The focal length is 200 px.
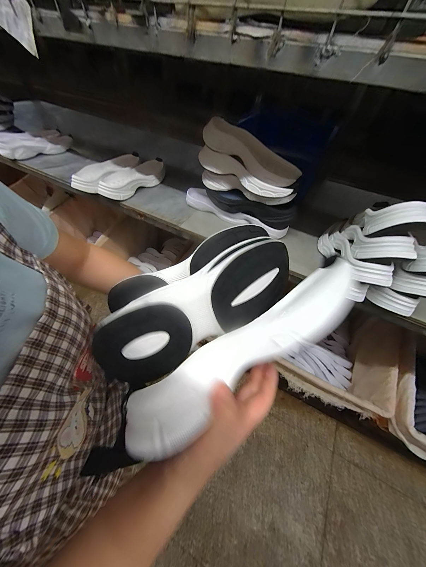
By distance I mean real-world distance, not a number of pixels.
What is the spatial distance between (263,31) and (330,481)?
5.015 ft

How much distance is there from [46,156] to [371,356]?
69.06 inches

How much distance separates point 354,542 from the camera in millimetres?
837

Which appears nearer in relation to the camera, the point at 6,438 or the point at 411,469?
the point at 6,438

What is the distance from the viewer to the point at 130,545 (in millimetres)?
160

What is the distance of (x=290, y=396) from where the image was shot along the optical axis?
1170 millimetres

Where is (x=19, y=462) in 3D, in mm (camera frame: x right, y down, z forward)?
(-148, 137, 152)

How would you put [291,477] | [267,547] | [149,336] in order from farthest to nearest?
1. [291,477]
2. [267,547]
3. [149,336]

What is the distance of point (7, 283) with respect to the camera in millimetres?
175

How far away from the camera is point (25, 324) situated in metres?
0.181

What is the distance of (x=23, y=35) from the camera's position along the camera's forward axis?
43.1 centimetres

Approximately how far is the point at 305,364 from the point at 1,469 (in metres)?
1.047

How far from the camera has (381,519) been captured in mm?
885

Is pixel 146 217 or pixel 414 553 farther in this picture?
pixel 414 553

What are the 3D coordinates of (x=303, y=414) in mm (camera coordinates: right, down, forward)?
(503, 729, 1108)

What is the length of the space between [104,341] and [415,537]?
1.556 m

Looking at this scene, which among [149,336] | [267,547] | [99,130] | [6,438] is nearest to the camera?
[6,438]

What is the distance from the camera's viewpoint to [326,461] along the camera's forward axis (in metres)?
0.985

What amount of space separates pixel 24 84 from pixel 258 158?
2.247m

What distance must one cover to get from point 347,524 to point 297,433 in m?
0.343

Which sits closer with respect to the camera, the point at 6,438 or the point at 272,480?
the point at 6,438

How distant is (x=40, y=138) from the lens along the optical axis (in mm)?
897

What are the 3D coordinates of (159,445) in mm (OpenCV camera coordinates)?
(-43, 132, 162)
